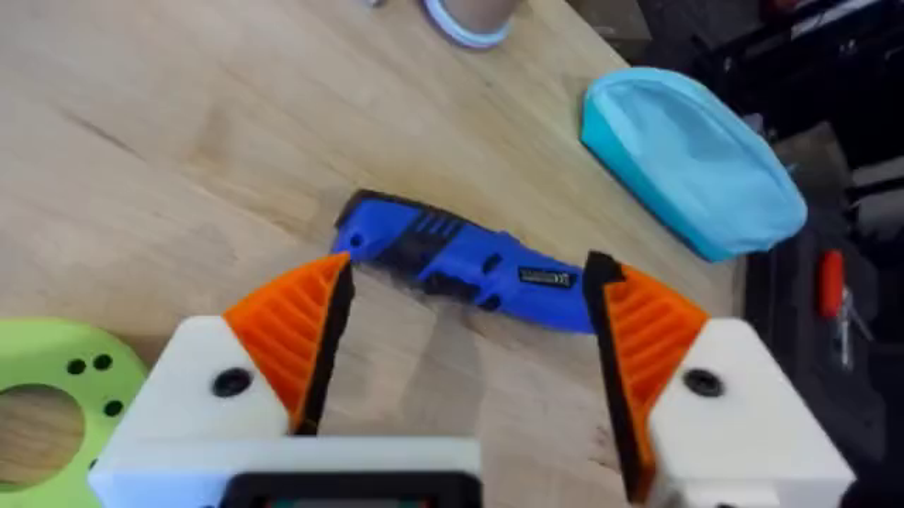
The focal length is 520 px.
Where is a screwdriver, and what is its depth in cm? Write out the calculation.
Position in the image: (459, 264)
Edges: (457, 298), (483, 228)
Size in pixels = sqrt((483 - 457)**2 + (298 - 228)**2) = 75 px
Actual size ~ 4.4 cm
Depth = focal length * actual size / size in pixels = 520 * 4.4 / 75 = 30.5 cm
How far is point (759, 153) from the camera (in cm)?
40.8
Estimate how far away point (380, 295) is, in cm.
30.3
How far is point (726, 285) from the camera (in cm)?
51.9
